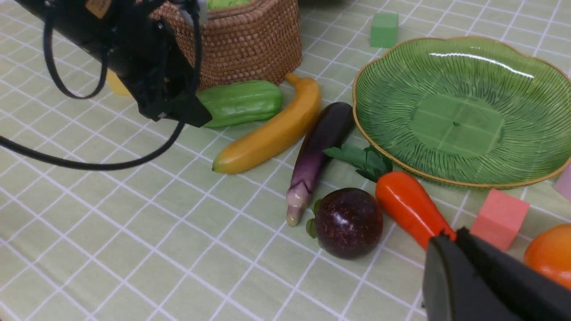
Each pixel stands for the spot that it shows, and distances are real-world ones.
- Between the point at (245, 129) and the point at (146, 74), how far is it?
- 6.0 inches
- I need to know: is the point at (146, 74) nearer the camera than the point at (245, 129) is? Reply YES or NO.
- YES
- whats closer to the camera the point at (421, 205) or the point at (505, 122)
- the point at (421, 205)
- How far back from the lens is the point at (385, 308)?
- 13.7 inches
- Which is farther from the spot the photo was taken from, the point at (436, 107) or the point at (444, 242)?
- the point at (436, 107)
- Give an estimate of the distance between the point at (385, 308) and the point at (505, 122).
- 10.8 inches
